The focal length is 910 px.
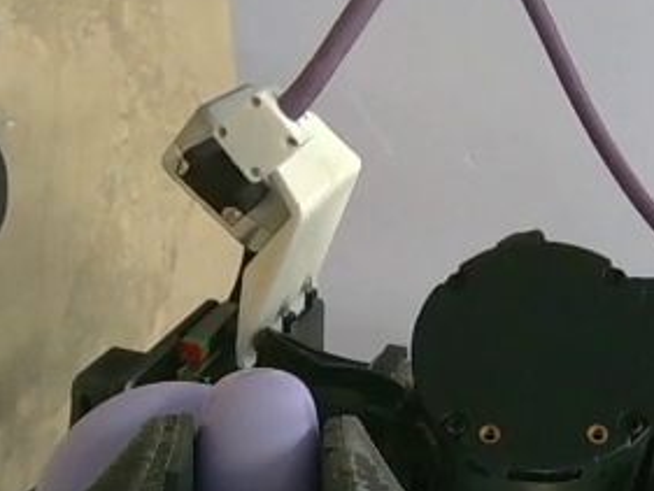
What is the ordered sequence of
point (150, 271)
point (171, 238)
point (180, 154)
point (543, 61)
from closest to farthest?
point (180, 154)
point (150, 271)
point (171, 238)
point (543, 61)

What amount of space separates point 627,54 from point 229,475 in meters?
0.605

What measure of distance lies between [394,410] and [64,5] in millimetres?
256

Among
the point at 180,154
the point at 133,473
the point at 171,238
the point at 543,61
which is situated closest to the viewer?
the point at 133,473

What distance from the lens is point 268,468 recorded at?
133 mm

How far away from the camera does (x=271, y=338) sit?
0.273m

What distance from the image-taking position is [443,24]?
0.678 m

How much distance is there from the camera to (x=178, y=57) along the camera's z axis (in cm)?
55.8

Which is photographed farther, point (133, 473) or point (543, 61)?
point (543, 61)

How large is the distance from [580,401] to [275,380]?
0.251ft

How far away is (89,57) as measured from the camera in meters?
0.436

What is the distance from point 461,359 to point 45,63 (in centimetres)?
26.5

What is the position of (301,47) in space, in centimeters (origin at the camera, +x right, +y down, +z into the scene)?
(-2.0, -15.0, 69.6)

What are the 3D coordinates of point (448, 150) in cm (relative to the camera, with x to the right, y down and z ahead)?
(9.2, -7.2, 70.0)

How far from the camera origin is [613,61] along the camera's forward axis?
0.667 metres

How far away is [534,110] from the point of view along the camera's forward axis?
0.683 meters

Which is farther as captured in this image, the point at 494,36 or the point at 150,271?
the point at 494,36

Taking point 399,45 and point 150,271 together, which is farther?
point 399,45

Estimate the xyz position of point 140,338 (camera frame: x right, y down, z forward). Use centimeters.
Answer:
(-10.2, 5.1, 49.0)

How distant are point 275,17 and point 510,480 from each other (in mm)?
553

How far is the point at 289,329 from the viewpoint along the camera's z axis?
0.946 ft

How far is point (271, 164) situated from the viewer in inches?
9.84

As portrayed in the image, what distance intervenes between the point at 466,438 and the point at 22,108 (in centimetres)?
25.7
